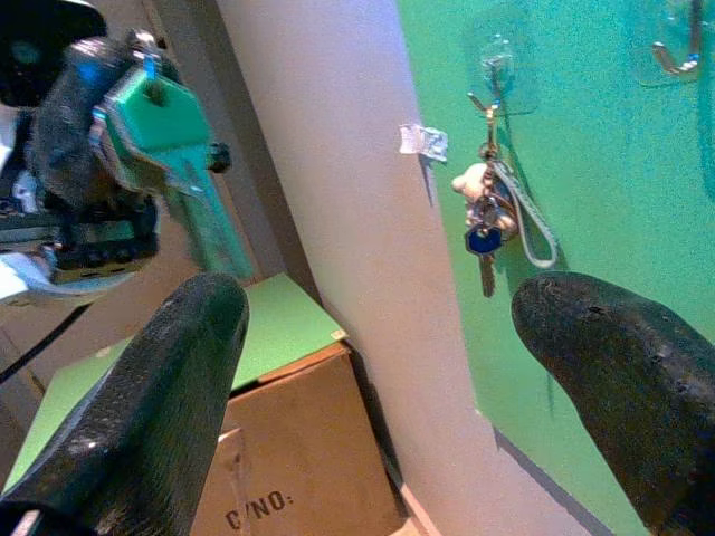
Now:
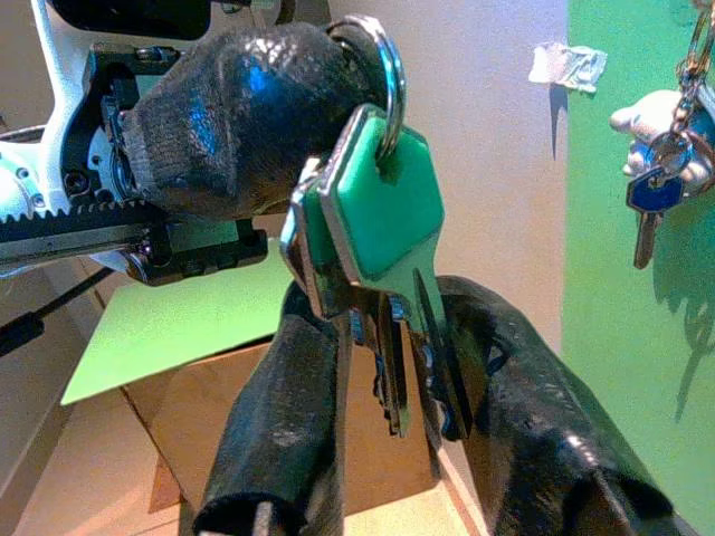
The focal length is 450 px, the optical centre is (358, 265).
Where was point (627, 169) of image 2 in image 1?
[467, 221]
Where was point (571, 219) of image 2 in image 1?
[451, 260]
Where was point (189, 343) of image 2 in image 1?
hidden
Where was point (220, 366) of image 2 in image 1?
hidden
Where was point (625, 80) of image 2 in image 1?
[460, 154]
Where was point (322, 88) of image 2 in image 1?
moved
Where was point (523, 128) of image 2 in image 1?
[406, 189]
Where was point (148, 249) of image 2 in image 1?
moved
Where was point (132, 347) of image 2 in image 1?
hidden
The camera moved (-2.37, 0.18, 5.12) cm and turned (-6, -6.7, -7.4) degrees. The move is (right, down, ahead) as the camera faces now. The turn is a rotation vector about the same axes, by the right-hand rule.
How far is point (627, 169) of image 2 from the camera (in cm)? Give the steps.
Match in image 1: (467, 221)
Lens distortion: small
Corrected for the turn = (467, 221) rotated by (6, 6.7, 7.4) degrees = (535, 189)
Parallax in x = 535 - 627 = -92 px
Pixels from centre = 535 - 358 = 177 px
Depth = (focal length · move right - pixels from centre · move ahead) / parallax = (450 · (-2.37) - 177 · 5.12) / (-92) = (-1066.5 - 906.24) / (-92) = -1972.74 / (-92) = 21.4 cm
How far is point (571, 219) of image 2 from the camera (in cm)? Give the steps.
Match in image 1: (451, 260)
Lens distortion: small
Corrected for the turn = (451, 260) rotated by (6, 6.7, 7.4) degrees = (511, 228)
Parallax in x = 511 - 571 = -60 px
Pixels from centre = 511 - 358 = 153 px
Depth = (focal length · move right - pixels from centre · move ahead) / parallax = (450 · (-2.37) - 153 · 5.12) / (-60) = (-1066.5 - 783.36) / (-60) = -1849.86 / (-60) = 30.8 cm
